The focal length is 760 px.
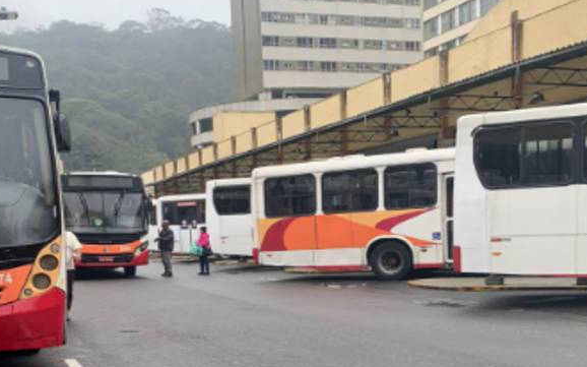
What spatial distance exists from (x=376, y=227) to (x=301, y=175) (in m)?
2.72

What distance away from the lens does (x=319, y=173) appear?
2016cm

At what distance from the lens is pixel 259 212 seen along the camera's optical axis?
21088 mm

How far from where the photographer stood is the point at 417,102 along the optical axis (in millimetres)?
22667

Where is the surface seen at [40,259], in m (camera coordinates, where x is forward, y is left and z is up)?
(7.07, 2.39, -0.72)

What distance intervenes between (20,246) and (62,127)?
62.9 inches

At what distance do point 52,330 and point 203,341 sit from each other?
2924mm

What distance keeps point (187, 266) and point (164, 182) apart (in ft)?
92.0

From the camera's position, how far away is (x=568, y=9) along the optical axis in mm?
22617

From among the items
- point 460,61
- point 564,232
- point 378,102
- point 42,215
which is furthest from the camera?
point 378,102

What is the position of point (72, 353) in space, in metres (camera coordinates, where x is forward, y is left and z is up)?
(8.71, 2.58, -1.98)

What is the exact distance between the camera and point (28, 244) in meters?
7.02

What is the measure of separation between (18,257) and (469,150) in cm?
860

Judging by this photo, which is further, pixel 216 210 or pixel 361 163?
pixel 216 210

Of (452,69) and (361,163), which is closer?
(361,163)

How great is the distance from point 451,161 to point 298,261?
481 centimetres

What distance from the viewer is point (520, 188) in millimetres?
12914

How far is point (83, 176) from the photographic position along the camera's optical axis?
855 inches

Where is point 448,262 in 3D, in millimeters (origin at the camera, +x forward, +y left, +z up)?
(18370, -3715, -1906)

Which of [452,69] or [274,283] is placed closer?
[274,283]

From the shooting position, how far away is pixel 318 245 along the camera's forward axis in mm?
19845

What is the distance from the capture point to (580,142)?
12.6 metres

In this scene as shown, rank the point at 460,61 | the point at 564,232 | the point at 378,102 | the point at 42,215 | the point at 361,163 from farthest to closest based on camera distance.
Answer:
1. the point at 378,102
2. the point at 460,61
3. the point at 361,163
4. the point at 564,232
5. the point at 42,215
